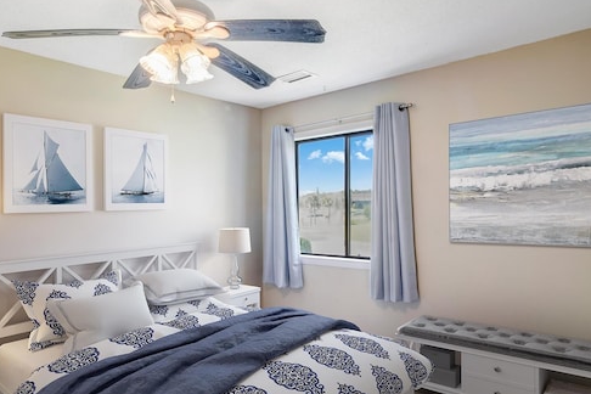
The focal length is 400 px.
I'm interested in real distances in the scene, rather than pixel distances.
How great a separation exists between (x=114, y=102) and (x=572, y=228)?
12.3ft

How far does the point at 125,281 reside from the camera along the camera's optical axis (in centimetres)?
332

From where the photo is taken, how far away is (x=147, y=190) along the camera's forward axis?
3716 mm

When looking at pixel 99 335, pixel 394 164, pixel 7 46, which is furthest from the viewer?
pixel 394 164

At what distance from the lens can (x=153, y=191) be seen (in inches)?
148

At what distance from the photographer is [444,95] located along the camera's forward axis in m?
3.47

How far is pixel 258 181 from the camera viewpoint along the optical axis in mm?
4856

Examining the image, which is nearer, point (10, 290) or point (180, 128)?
point (10, 290)

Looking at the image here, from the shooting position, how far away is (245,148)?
470 cm

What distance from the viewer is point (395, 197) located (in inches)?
145

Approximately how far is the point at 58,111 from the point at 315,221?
2742mm

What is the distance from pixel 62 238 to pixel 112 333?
112cm

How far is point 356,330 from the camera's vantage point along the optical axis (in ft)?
9.22

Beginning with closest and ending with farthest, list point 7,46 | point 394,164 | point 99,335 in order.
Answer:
point 99,335
point 7,46
point 394,164

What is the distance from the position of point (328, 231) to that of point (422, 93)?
175cm

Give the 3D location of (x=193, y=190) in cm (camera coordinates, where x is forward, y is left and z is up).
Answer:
(414, 107, 7)

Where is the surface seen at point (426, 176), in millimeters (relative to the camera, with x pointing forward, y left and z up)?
(3582, -1155, 176)

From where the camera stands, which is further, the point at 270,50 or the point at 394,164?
the point at 394,164

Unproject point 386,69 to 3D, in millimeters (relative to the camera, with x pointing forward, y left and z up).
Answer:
(3552, -791, 1114)

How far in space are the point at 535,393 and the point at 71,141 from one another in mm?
3854

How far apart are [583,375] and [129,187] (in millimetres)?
3630

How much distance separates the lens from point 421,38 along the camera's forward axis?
114 inches
